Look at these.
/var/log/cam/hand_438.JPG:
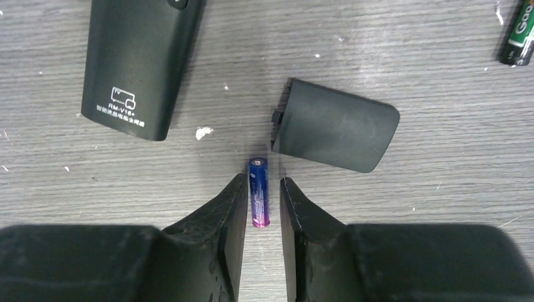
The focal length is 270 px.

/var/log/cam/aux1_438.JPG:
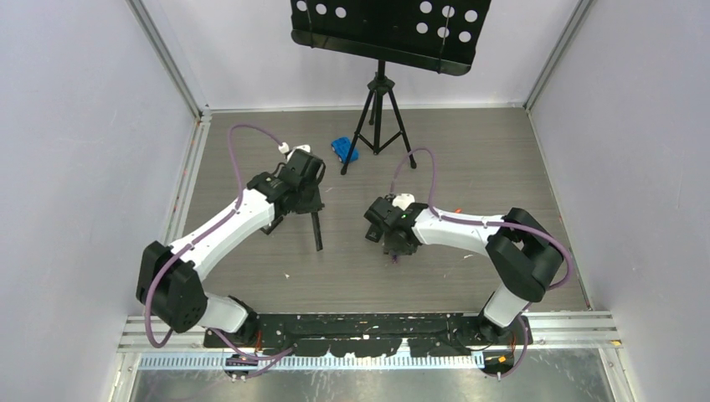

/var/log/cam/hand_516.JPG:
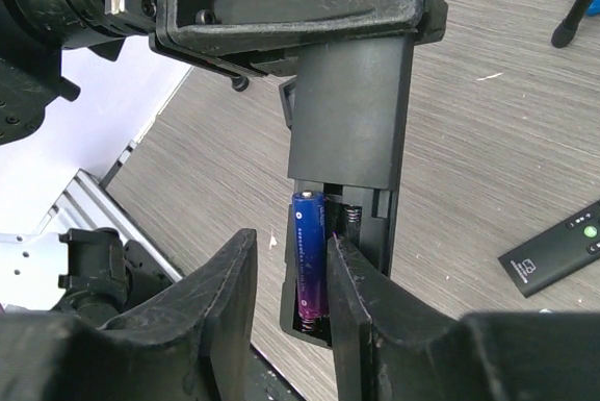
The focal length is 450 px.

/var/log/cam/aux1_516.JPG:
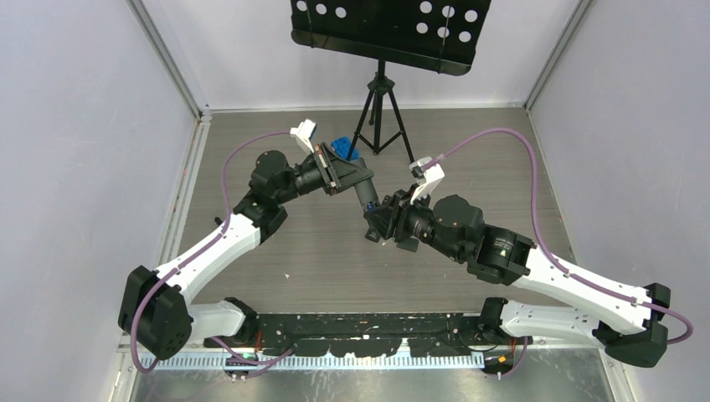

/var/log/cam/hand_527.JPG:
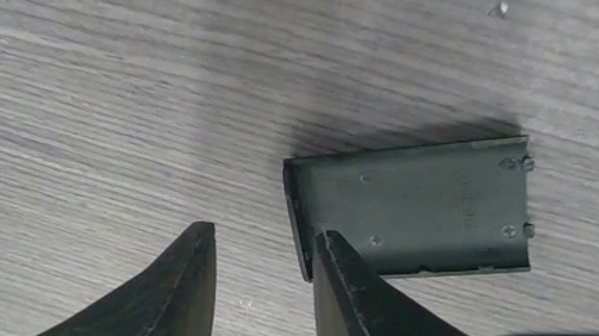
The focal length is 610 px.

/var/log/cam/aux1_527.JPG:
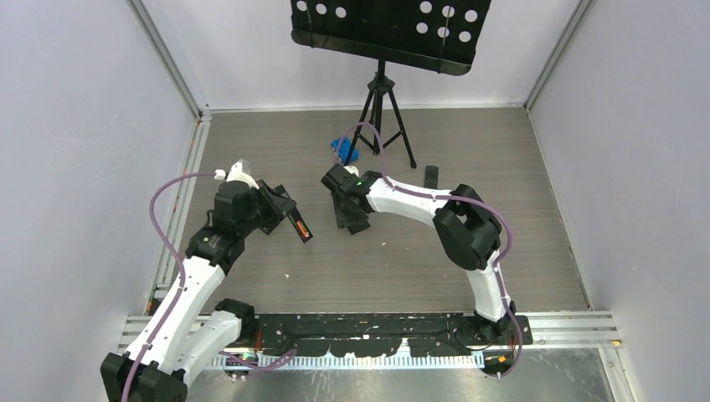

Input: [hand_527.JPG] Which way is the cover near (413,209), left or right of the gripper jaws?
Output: right
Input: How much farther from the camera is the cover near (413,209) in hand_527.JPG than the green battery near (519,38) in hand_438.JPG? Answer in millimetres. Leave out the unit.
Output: 51
